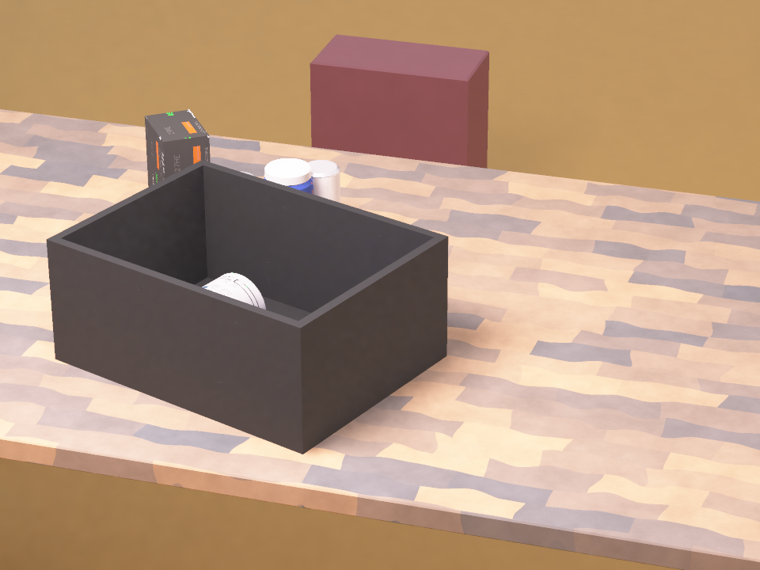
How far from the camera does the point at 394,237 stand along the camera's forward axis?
2.957 meters

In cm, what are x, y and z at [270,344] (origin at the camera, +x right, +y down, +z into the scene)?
(-12.8, 7.0, 274.4)

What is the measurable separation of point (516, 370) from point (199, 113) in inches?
120.48

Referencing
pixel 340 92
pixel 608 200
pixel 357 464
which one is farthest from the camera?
pixel 340 92

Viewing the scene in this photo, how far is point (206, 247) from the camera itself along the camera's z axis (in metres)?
3.170

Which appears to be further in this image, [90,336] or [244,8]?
[244,8]

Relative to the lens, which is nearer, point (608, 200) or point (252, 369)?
point (252, 369)

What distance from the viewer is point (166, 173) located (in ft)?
10.441

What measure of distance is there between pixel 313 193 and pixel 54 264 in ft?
1.391

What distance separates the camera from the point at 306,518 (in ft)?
13.886

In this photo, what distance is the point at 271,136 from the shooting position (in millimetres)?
5779

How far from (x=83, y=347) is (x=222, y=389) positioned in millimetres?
227

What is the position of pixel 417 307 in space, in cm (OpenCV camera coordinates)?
(4.7, 2.8, 290.5)

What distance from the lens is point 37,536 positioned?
4.184 meters

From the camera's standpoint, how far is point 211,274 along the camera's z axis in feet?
10.444

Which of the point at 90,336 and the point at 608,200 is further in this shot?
the point at 608,200

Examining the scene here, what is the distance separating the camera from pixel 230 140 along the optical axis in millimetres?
3613

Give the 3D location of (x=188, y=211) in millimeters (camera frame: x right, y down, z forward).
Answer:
(-254, -97, 3117)

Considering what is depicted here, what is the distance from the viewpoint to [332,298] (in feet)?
10.052

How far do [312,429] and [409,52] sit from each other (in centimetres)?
218.4

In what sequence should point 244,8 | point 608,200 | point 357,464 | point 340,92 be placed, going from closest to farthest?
point 357,464 < point 608,200 < point 340,92 < point 244,8

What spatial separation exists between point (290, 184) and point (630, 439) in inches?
24.21

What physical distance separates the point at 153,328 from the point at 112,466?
182mm
